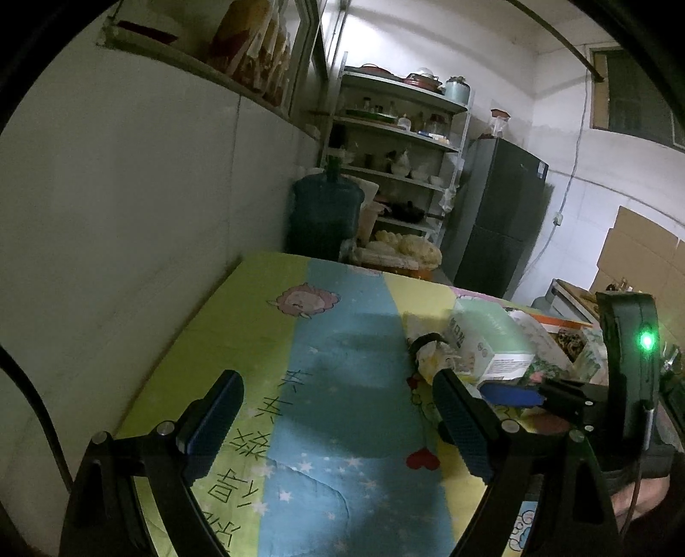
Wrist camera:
Q: closer one? pixel (375, 520) / pixel (459, 146)
Use a full sentence.
A: Depth-wise, of pixel (375, 520) and pixel (459, 146), the nearer is pixel (375, 520).
Q: whats closer to the camera pixel (356, 513) or pixel (209, 454)
Use a full sentence.
A: The nearer to the camera, of pixel (356, 513) and pixel (209, 454), is pixel (209, 454).
Q: Which would the camera see as farther away: pixel (560, 337) or pixel (472, 316)? Use a full sentence.
A: Given pixel (560, 337) and pixel (472, 316), the farther one from the lens is pixel (560, 337).
